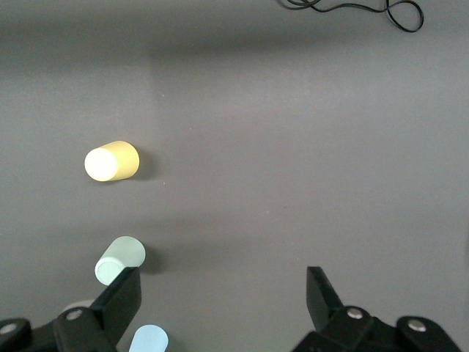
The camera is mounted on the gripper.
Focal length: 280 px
**What does the yellow cup measure across in cm? A rough figure will do. Tell me briefly.**
roughly 7 centimetres

**At what distance from the camera does the yellow cup appear in cm? A rough figure will do. Tell me briefly.**
48 centimetres, roughly.

**Give me a length estimate for the yellow cup. (in cm) A rough figure will do. Answer in a sentence.**
My estimate is 10 centimetres.

